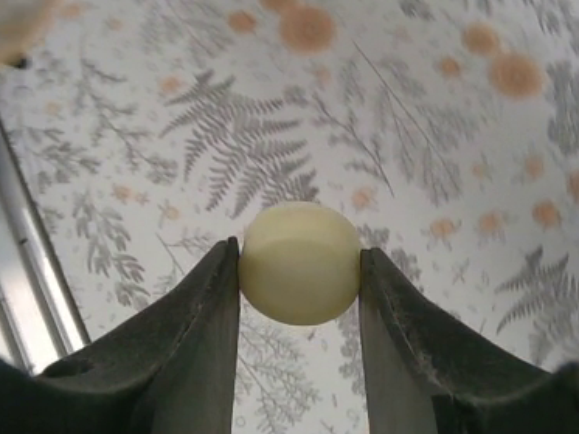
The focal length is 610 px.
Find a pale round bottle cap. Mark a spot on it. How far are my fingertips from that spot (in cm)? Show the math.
Where the fingertips would meet: at (301, 259), depth ≈ 14.9 cm
Pale round bottle cap: at (300, 256), depth ≈ 13.8 cm
Ahead = object depth - fingertip depth = 13.8 - 14.9 = -1.1 cm
Right of the fingertips ≈ 0.0 cm
Down from the fingertips ≈ -0.2 cm
Straight-line distance = √(ahead² + right² + down²) = √((-1.1)² + 0.0² + (-0.2)²) = 1.1 cm
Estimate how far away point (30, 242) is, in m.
0.45
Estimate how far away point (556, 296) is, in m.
0.43
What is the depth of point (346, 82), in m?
0.49
